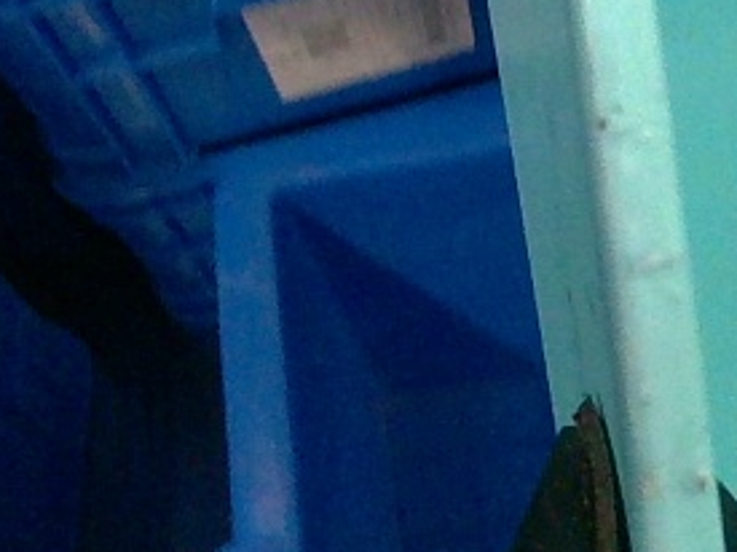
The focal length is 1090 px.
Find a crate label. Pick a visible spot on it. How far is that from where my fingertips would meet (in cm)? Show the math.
Where the fingertips would meet: pixel (615, 468), depth ~ 10.0 cm
Crate label: pixel (328, 38), depth ~ 47.4 cm
Ahead = object depth - fingertip depth = 47.4 - 10.0 = 37.4 cm
Right of the fingertips ~ -9.3 cm
Down from the fingertips ~ -10.3 cm
Straight-line distance = sqrt(ahead**2 + right**2 + down**2) = sqrt(37.4**2 + (-9.3)**2 + (-10.3)**2) = 39.9 cm
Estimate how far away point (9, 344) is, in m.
0.553
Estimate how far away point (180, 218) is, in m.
0.552
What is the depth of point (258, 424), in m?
0.279
